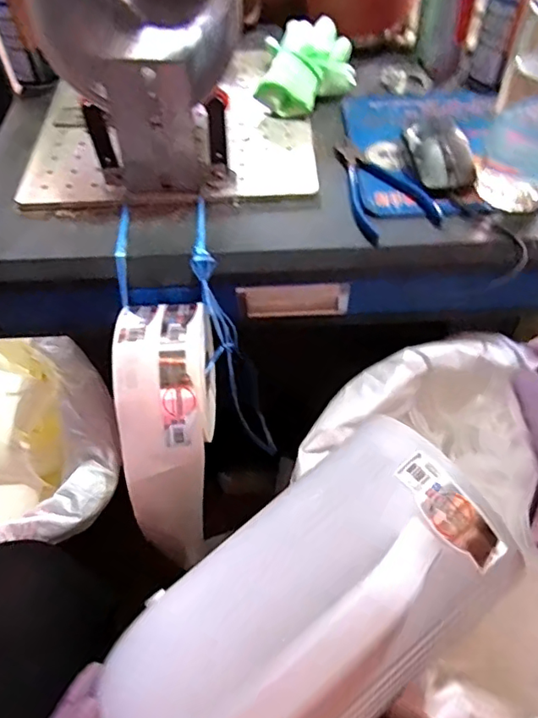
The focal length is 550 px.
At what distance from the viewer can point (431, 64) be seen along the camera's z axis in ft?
2.153

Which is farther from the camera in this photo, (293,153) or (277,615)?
(293,153)

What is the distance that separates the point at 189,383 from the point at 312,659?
235 mm

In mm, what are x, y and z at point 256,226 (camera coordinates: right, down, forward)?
(-12, -125, 517)

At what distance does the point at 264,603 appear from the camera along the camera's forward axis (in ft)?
1.245

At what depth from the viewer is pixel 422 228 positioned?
19.97 inches

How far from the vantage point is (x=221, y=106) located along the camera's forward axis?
1.578 feet

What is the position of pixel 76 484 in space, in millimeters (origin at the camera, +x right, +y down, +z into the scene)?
(-233, 152, 662)

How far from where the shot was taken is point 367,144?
1.906 feet

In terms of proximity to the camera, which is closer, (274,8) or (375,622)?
(375,622)

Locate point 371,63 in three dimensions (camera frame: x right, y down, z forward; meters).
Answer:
(0.130, -0.374, 0.691)

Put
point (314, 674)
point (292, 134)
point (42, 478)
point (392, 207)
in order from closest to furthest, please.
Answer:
1. point (314, 674)
2. point (392, 207)
3. point (292, 134)
4. point (42, 478)

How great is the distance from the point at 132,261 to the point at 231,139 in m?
0.189

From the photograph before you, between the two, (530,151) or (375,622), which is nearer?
(375,622)

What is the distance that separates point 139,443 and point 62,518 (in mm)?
252

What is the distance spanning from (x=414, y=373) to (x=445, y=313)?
0.243 ft

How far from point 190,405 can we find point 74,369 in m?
0.358

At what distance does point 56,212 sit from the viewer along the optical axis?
528 millimetres

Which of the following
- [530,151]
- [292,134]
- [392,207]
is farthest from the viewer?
[292,134]

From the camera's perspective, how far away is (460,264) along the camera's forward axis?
503mm

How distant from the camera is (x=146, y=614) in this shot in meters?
0.391

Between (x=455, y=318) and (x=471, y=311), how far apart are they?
23 mm

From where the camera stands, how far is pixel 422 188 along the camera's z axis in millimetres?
537
